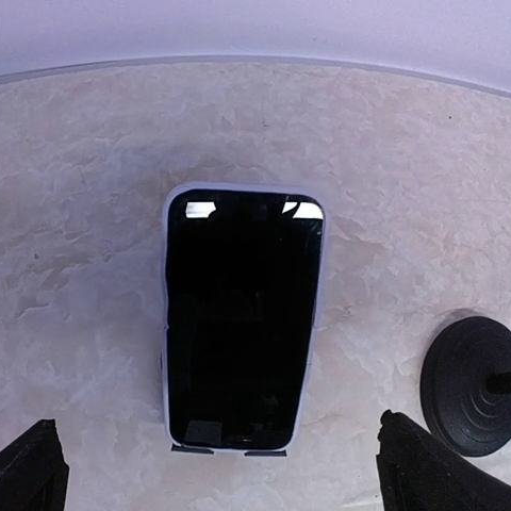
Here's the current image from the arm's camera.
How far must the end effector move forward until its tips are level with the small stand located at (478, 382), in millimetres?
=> 93mm more.
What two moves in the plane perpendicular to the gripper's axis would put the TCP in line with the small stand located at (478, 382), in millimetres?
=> Go 192mm right and 93mm down.
